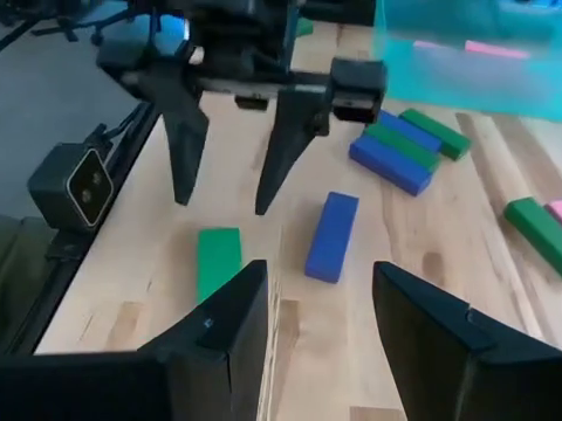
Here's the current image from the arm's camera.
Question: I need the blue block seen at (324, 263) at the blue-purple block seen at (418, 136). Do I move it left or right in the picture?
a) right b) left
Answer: a

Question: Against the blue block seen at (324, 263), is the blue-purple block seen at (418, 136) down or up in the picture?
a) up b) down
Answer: a

